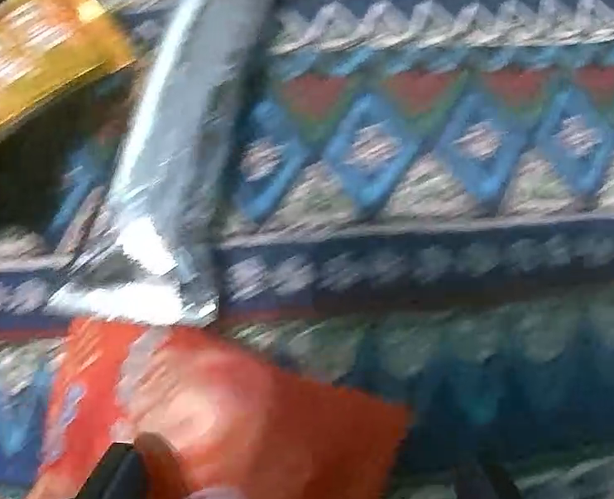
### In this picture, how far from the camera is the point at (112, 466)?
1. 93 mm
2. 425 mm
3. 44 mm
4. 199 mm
1

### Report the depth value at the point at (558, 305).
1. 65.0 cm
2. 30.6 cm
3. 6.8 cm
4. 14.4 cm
4

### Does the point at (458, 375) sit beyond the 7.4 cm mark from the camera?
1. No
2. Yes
2

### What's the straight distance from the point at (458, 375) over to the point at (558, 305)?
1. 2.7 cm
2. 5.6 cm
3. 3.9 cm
3

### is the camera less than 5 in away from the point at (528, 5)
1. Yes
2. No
2

